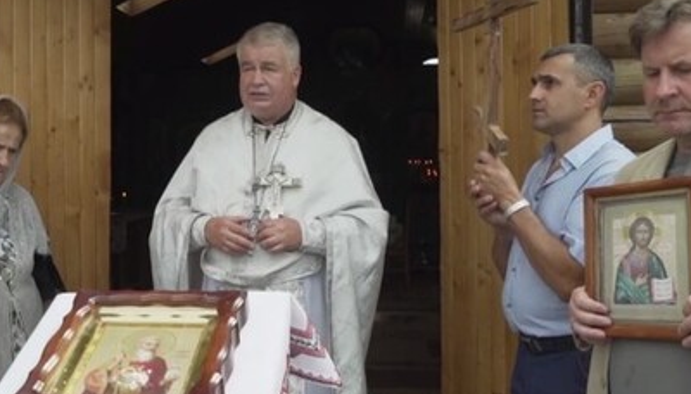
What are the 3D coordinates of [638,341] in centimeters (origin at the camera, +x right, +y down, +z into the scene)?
(70, 35, 207)

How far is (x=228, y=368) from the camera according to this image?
1.50m

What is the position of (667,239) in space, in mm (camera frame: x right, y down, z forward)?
(699, 92, 1883)

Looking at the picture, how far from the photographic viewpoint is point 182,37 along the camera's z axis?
1023 centimetres

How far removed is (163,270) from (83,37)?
154 centimetres

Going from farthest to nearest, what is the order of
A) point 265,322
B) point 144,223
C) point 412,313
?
point 412,313, point 144,223, point 265,322

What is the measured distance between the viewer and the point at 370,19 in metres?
10.6

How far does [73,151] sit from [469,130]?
191cm

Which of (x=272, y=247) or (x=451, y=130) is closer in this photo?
(x=272, y=247)

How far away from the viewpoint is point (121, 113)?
11.0m

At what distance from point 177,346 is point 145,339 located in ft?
0.24

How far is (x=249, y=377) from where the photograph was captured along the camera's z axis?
1.49 metres

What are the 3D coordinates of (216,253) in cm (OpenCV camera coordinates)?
(-49, 21, 304)

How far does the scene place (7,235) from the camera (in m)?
3.03

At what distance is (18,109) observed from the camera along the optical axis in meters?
3.07

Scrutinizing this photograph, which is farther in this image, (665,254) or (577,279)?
(577,279)

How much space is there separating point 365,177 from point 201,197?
66cm

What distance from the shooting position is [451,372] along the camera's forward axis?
386cm

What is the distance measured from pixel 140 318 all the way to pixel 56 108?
8.35ft

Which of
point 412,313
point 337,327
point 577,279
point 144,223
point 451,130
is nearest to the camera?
point 577,279

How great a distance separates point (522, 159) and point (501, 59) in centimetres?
44

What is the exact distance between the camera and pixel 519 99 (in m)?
3.53

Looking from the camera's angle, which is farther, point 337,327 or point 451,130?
point 451,130
